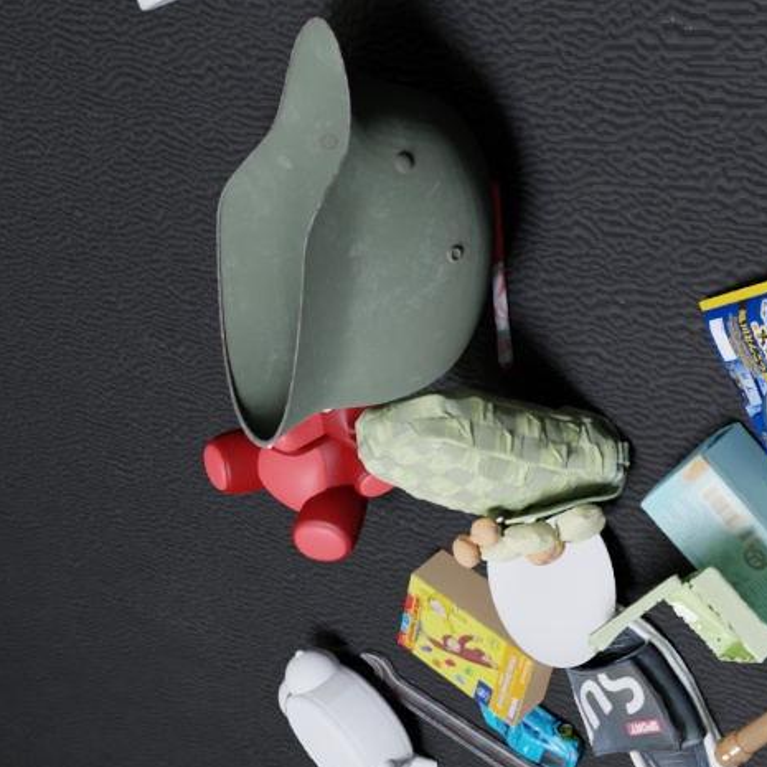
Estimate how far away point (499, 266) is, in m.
1.04
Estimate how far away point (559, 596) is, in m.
1.14
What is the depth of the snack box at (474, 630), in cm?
124.7
